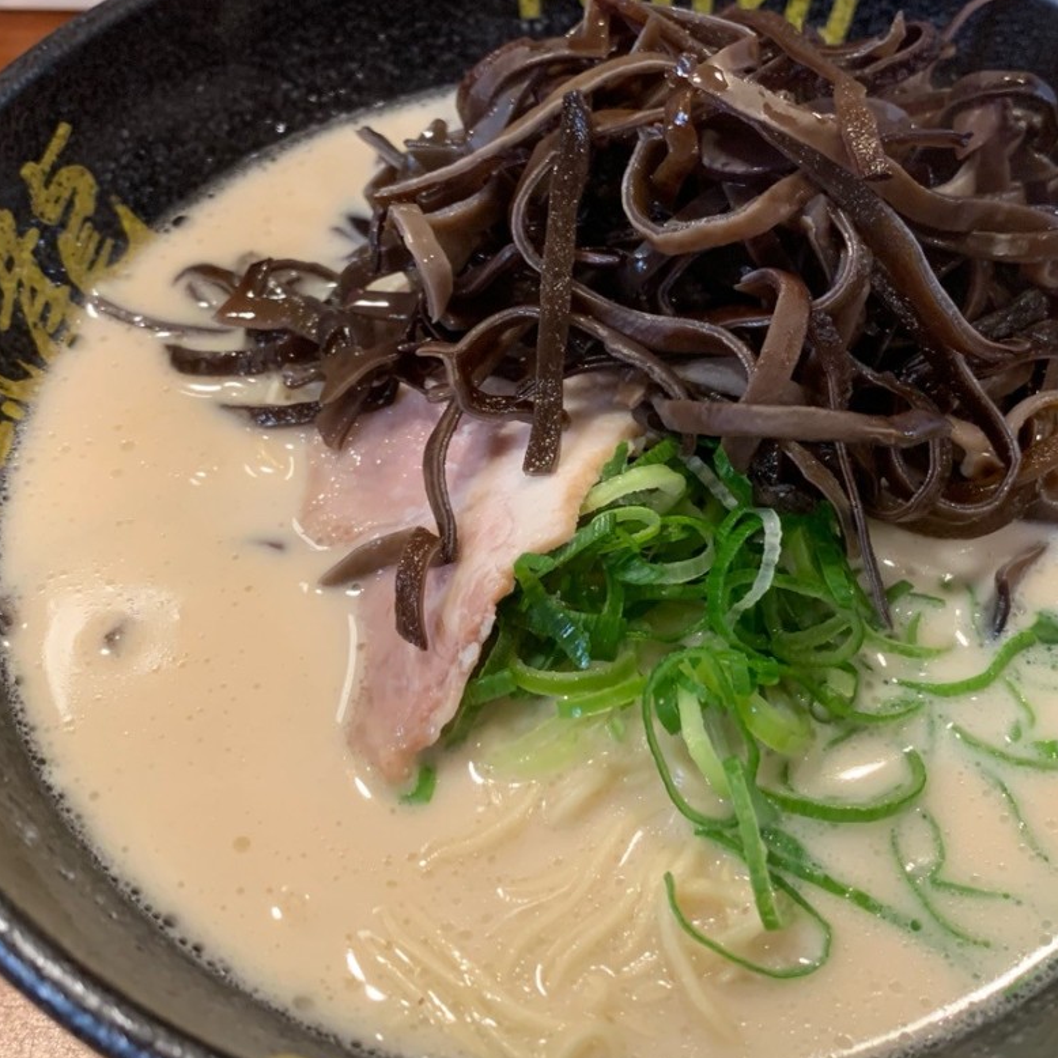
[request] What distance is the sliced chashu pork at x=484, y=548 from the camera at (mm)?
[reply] roughly 255 mm
